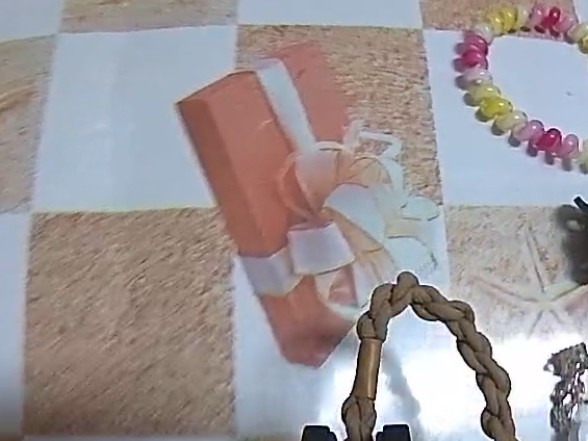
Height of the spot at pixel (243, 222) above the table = 0.000 m
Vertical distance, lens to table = 0.180 m
